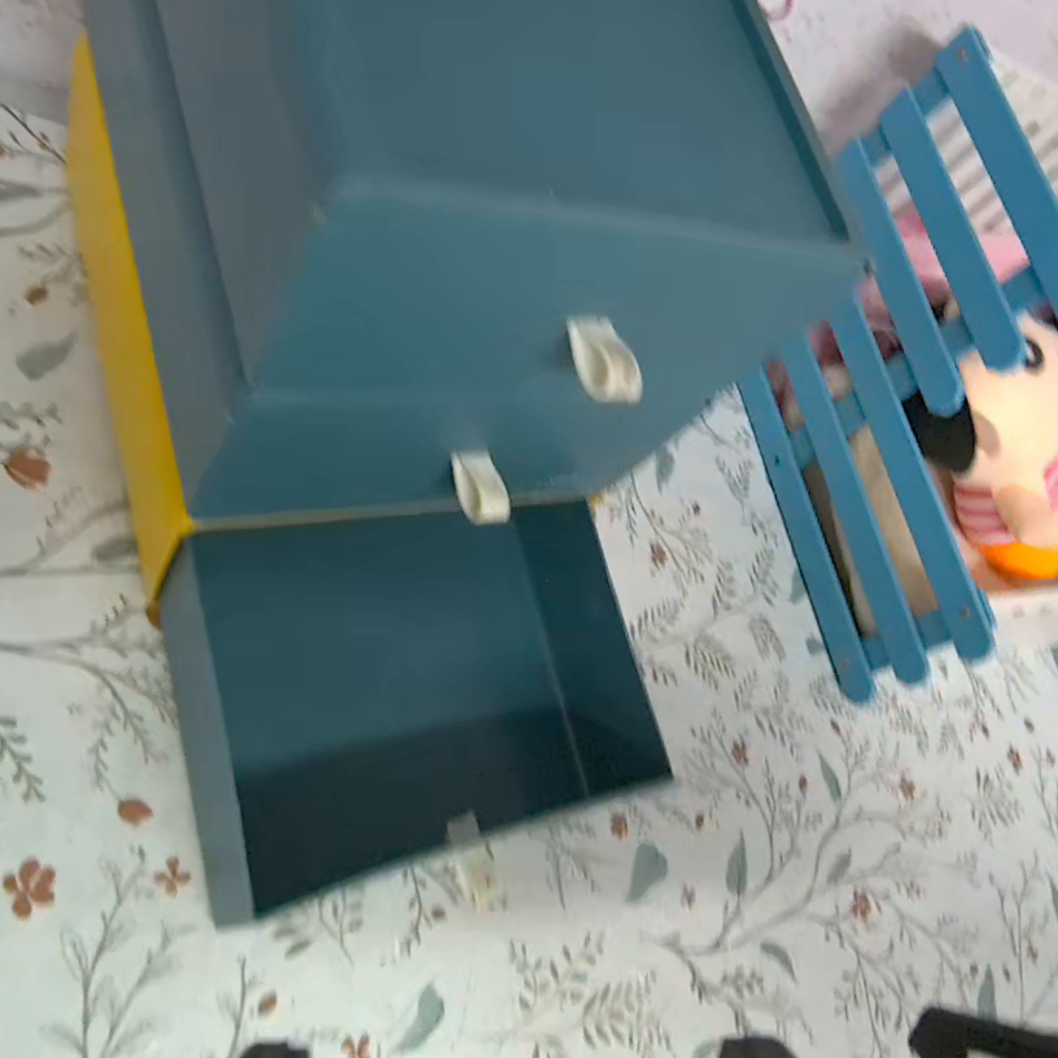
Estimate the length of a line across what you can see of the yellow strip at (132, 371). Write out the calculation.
Actual size ≈ 19.8 cm
Edges: (74, 70), (170, 565)
Size in pixels = sqrt((170 - 74)^2 + (565 - 70)^2) = 504 px
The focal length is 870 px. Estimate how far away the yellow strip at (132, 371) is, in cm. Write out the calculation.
Distance from the camera = focal length * actual size / size in pixels = 870 * 19.8 / 504 = 34.2 cm
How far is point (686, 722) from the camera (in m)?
0.469
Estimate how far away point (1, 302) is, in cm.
35.6
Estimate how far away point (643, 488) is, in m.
0.518
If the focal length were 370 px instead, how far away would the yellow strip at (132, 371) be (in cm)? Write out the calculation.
Distance from the camera = focal length * actual size / size in pixels = 370 * 19.8 / 504 = 14.5 cm
